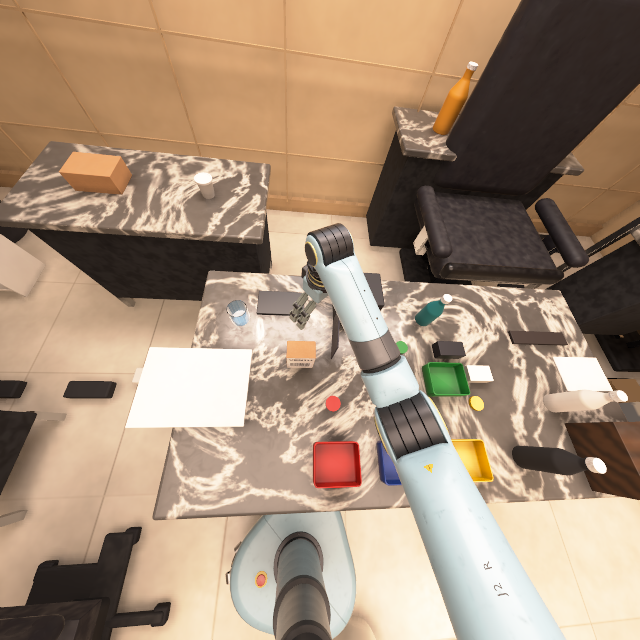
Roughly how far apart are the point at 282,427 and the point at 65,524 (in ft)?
4.381

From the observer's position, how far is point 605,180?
1.933 metres

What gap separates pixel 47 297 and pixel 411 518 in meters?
2.582

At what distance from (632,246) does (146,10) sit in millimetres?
2884

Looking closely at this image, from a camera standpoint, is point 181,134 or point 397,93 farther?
point 181,134

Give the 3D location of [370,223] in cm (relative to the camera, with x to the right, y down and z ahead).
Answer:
(42.3, -80.8, 198.3)

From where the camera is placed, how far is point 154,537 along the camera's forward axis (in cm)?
111.8

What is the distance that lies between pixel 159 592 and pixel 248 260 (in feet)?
5.060

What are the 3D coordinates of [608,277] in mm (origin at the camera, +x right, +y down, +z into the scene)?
(1833, -270, 1504)

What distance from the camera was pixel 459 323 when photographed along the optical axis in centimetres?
87.8

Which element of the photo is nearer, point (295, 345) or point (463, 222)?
point (295, 345)

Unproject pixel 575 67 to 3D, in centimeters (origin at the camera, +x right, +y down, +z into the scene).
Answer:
(105.2, -104.0, 97.5)

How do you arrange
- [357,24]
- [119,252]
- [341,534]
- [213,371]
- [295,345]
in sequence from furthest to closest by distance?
[357,24] > [119,252] > [341,534] > [213,371] > [295,345]

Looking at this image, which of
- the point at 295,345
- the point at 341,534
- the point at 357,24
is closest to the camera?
the point at 295,345

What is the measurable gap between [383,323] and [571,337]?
1.011 m

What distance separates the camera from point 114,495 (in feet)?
3.825

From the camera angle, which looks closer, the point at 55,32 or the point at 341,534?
the point at 341,534

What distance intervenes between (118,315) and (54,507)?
1.014 m

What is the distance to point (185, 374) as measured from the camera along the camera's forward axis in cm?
68.6

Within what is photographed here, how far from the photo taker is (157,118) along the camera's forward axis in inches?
59.65

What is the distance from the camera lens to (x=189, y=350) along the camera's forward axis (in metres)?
0.716

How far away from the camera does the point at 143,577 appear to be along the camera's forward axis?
1.059m

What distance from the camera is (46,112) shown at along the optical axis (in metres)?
1.480
